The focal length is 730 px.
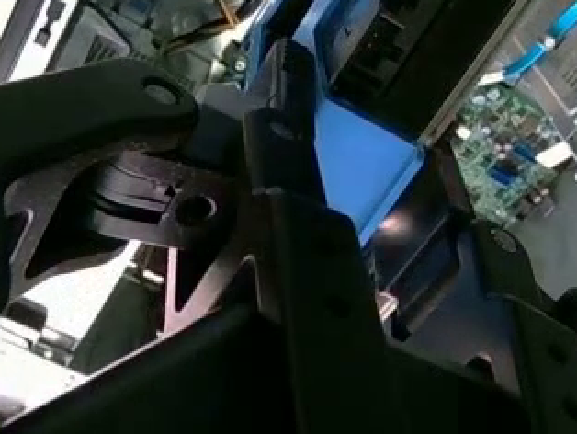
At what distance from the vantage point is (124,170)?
10.4cm

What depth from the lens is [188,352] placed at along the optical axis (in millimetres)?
78

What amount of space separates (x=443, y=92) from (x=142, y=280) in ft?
1.313

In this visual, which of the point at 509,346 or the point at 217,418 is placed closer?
the point at 217,418

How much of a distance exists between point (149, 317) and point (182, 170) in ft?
1.323

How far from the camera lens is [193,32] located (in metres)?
0.454

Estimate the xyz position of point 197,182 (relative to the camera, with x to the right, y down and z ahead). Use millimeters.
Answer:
(-14, -5, 109)

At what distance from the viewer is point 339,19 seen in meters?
0.153

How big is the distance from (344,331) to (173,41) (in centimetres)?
40.9

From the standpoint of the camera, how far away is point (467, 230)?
12.7 cm

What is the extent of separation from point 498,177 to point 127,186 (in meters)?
0.456

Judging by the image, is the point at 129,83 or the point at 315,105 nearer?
the point at 129,83

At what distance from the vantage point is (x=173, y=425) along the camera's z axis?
70mm

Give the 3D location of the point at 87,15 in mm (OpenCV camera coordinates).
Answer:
(-90, -91, 323)

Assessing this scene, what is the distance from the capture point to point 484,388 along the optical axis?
0.300 feet

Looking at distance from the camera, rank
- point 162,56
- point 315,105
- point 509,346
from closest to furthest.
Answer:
point 509,346 < point 315,105 < point 162,56

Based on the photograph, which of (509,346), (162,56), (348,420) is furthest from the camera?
(162,56)

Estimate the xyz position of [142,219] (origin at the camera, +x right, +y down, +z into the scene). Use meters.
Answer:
(-0.022, 0.000, 0.110)

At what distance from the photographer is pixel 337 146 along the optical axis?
0.463 ft

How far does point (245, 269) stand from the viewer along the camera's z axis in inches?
3.74

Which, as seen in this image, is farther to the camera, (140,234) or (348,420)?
(140,234)

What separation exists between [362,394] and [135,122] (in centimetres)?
4.9

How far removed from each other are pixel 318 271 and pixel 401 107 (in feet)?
0.219
